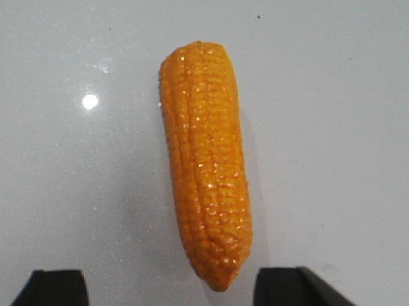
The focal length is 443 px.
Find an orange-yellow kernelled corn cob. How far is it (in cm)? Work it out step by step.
Location: (209, 162)
Edges: (193, 43), (221, 292)
Span in pixels = √((221 - 193)² + (292 - 43)²) = 251 px
Physical span ≈ 13.2 cm
Depth = focal length · physical span / span in pixels = 443 · 13.2 / 251 = 23.3 cm
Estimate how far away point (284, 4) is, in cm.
29.7
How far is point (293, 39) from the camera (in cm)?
28.7
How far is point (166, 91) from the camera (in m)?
0.239
